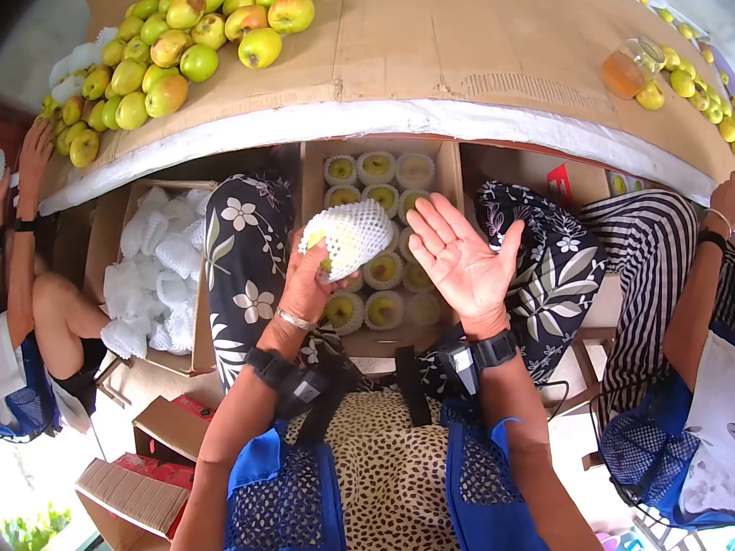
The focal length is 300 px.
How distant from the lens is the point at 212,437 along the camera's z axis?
264 millimetres

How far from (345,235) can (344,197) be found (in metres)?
0.338

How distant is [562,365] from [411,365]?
1.952 ft

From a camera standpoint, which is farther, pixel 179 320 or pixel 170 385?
pixel 170 385

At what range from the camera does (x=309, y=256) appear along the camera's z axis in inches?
12.08

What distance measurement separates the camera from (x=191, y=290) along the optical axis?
578 millimetres

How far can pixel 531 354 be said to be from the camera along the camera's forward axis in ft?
1.083

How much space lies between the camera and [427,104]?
1.004 feet

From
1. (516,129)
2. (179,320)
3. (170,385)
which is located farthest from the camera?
(170,385)

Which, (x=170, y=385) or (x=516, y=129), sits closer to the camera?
(x=516, y=129)

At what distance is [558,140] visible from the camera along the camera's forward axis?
0.291m

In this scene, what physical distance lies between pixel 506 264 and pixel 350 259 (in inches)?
6.55

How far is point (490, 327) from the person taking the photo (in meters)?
0.315

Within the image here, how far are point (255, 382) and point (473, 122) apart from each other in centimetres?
38.3

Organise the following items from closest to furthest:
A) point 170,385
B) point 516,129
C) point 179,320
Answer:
1. point 516,129
2. point 179,320
3. point 170,385

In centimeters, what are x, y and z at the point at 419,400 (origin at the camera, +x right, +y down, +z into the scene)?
(6.7, 16.3, 36.3)

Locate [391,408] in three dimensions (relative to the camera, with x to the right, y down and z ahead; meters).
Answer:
(0.026, 0.151, 0.315)

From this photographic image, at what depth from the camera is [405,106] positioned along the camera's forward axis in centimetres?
30.7

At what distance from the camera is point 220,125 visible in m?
0.322

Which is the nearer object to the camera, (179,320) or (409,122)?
(409,122)

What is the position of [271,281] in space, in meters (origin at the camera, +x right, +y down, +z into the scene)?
(-0.114, 0.006, 0.344)

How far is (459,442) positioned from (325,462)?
4.55 inches

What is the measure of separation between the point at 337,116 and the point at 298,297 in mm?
215
